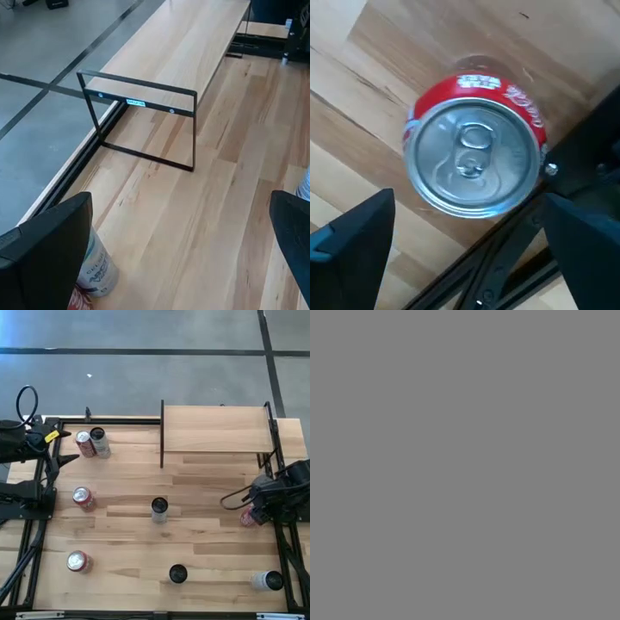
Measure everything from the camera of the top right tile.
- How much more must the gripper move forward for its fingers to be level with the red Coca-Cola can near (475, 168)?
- That'd be 0.8 cm.
